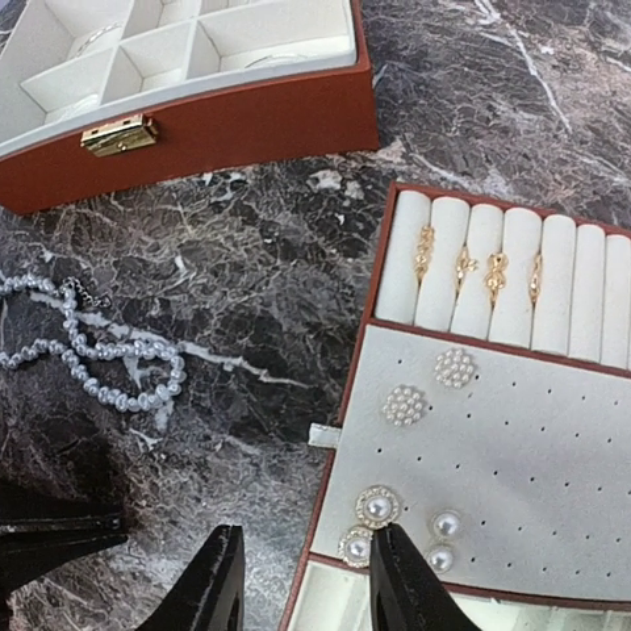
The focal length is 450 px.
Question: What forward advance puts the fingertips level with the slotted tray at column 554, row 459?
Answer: The slotted tray at column 554, row 459: 4.3 cm.

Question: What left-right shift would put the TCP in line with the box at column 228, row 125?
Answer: For the box at column 228, row 125: 3.6 cm left.

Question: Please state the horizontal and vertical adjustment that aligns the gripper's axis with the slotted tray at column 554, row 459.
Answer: The gripper should go 9.0 cm right and 2.1 cm down.

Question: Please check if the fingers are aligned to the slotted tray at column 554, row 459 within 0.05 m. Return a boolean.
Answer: False

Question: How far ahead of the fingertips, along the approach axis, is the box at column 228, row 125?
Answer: 14.5 cm in the pointing direction.

